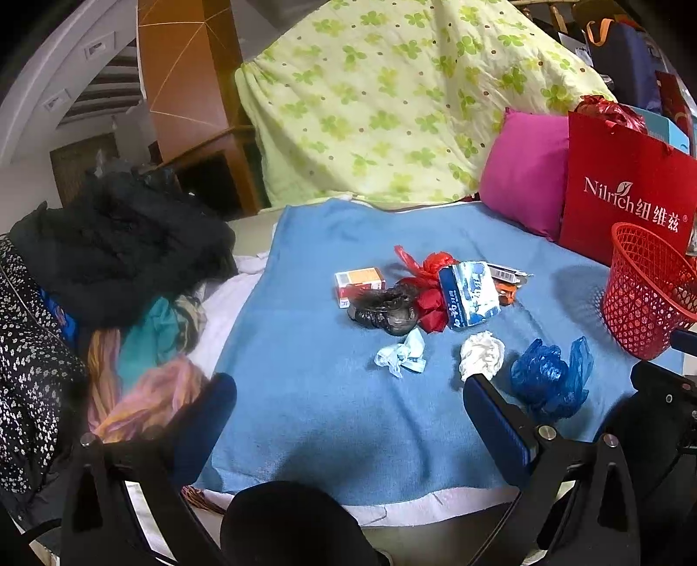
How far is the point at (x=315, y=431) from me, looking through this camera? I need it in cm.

28.5 centimeters

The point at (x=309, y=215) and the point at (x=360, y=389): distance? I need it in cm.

58.6 centimeters

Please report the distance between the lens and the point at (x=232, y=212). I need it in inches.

39.8 inches

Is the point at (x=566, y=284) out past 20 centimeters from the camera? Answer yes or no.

Yes

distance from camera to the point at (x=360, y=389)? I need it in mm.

323 millimeters

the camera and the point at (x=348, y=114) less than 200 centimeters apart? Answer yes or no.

Yes

